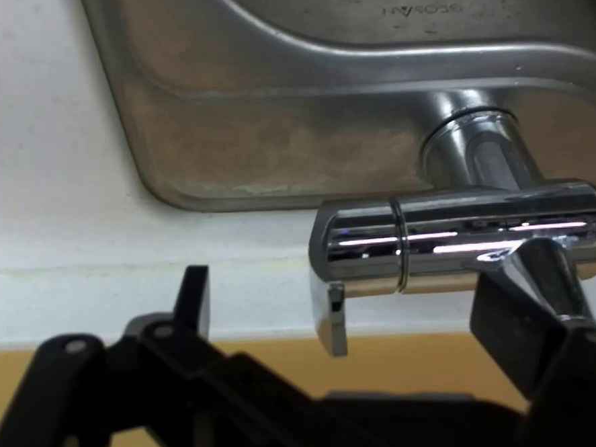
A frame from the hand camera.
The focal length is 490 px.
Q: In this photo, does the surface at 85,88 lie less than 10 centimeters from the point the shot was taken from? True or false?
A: False.
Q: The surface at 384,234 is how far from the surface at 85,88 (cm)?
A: 14.9 centimeters.
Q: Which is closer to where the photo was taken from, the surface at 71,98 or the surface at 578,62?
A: The surface at 71,98.
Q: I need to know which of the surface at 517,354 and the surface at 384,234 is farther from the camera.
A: The surface at 384,234.
